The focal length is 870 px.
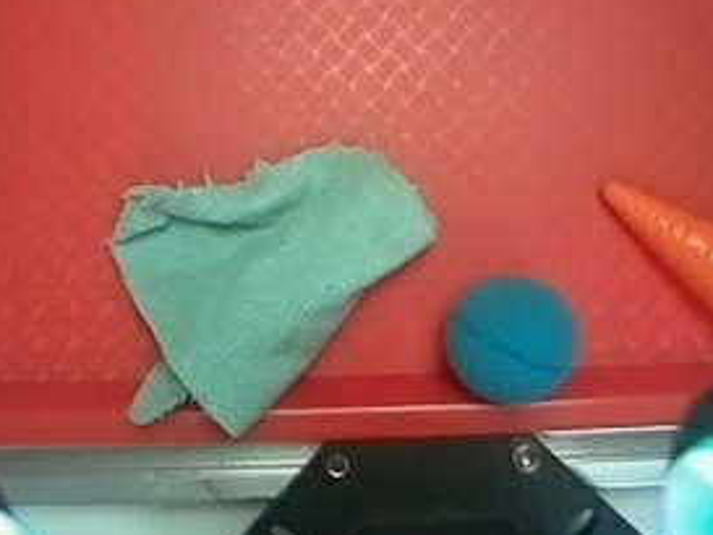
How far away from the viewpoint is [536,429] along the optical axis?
10.90 inches

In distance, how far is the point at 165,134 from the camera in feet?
0.948

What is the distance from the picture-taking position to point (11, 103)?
0.288m

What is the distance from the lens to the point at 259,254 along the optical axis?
0.274 m

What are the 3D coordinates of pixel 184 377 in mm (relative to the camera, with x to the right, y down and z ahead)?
(-54, 34, 273)

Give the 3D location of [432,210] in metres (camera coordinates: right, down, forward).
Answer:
(0.025, -0.019, 0.289)

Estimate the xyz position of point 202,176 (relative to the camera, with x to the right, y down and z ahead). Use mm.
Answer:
(-52, -30, 289)

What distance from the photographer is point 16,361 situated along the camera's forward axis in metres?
0.288

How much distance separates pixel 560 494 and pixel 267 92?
0.158 meters

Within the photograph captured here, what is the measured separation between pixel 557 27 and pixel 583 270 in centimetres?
8.3

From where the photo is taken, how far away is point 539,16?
29.0cm

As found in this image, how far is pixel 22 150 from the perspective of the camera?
288 mm

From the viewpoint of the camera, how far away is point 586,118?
29.0cm

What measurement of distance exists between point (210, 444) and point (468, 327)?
9.1 cm

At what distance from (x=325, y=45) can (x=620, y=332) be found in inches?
5.46

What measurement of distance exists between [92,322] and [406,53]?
5.46 inches

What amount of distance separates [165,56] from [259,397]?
0.390ft

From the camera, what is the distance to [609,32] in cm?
29.0
